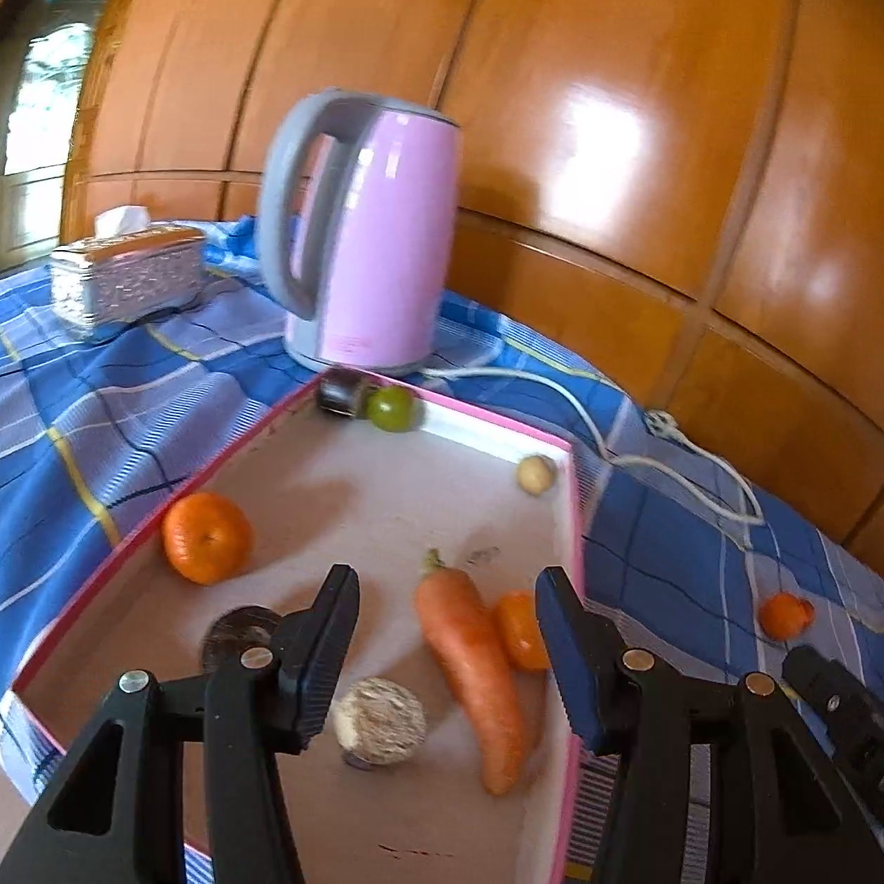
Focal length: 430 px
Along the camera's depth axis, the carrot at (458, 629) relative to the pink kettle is closer.
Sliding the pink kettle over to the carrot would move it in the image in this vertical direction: down.
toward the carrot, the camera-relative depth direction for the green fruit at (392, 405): closer
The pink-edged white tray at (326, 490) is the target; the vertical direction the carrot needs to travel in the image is up.
